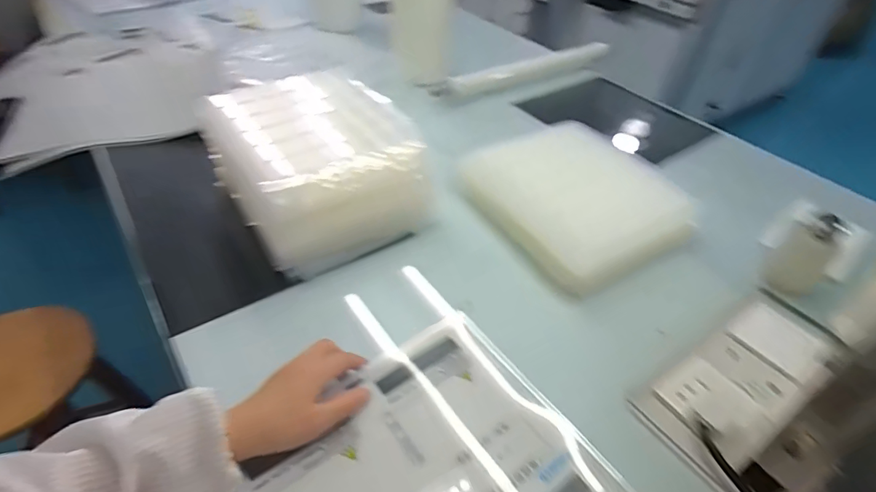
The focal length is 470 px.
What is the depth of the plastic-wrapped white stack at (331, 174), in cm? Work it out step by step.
Opposite edges: (282, 78), (359, 257)
Physical span ≈ 29.0 cm
Span in pixels = sqrt((359 - 282)^2 + (257 - 78)^2) = 195 px
Distance from the camera = focal length * physical span / span in pixels = 470 * 29.0 / 195 = 69.9 cm
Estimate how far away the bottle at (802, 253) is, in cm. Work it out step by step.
Opposite edges: (834, 214), (774, 289)
Physical span ≈ 12.7 cm
Span in pixels = sqrt((834 - 774)^2 + (289 - 214)^2) = 96 px
Distance from the camera = focal length * physical span / span in pixels = 470 * 12.7 / 96 = 62.2 cm
